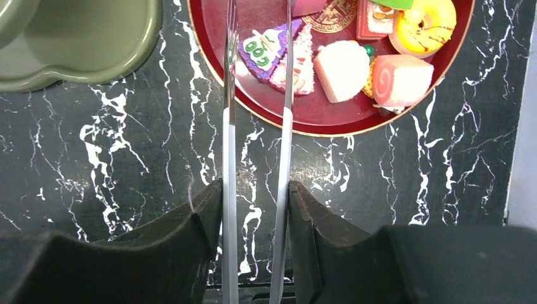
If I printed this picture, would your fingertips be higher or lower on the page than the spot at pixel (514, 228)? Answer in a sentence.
In the picture, the fingertips appear higher than the spot at pixel (514, 228).
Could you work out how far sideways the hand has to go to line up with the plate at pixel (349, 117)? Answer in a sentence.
I'd say 10.7 cm right.
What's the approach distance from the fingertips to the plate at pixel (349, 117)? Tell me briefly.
16.2 cm from the fingertips.
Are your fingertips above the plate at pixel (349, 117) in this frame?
No.
